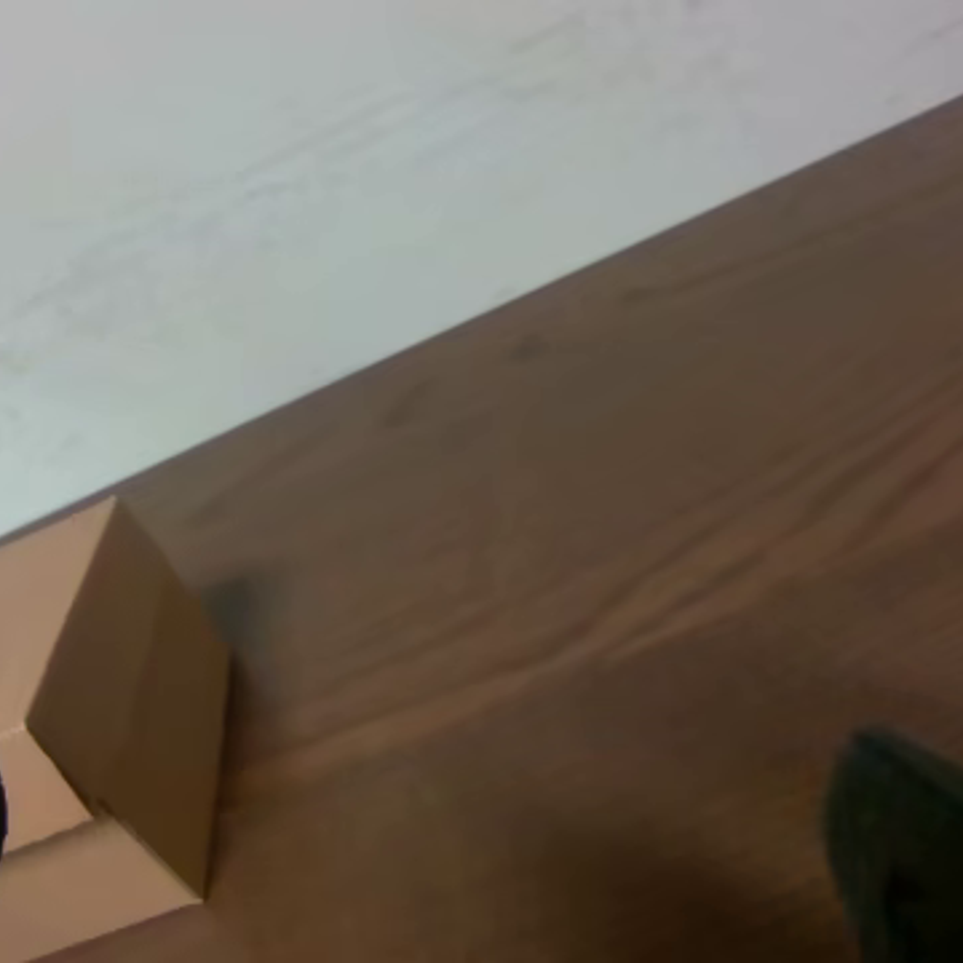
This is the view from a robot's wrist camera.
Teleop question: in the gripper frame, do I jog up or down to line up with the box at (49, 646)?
down
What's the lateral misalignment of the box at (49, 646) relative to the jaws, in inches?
left 4.7 inches
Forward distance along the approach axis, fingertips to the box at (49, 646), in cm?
16.4 centimeters
